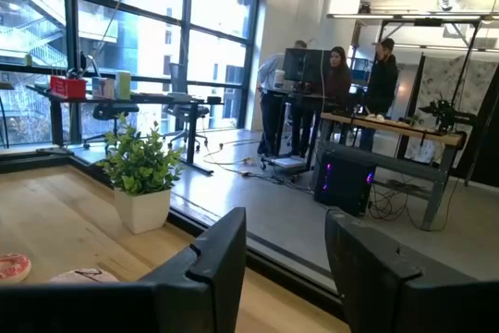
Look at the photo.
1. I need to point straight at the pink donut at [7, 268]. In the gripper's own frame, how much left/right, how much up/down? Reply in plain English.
Shift 290 millimeters left and 163 millimeters down.
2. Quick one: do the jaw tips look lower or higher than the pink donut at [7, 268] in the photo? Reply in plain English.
In the photo, the jaw tips appear higher than the pink donut at [7, 268].
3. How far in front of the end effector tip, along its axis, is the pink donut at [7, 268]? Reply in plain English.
Something like 169 millimeters.
